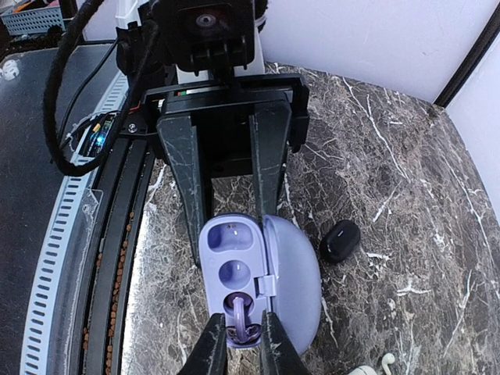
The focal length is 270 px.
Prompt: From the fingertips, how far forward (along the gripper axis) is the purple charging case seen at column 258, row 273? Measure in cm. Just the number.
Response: 1.7

